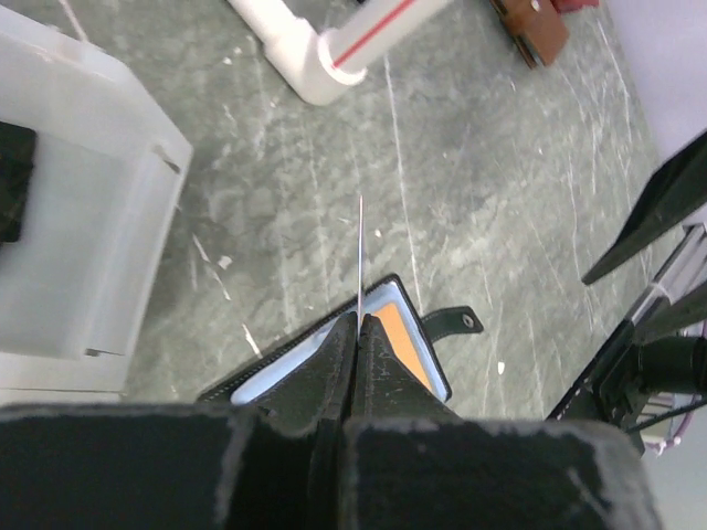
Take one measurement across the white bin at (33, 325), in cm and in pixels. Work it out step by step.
Actual span ≈ 12.6 cm
Opposite edges: (53, 30), (53, 389)
Span in pixels = 389 − 30 = 359 px
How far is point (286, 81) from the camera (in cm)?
30.8
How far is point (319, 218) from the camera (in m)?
0.312
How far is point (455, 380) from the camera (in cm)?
36.8
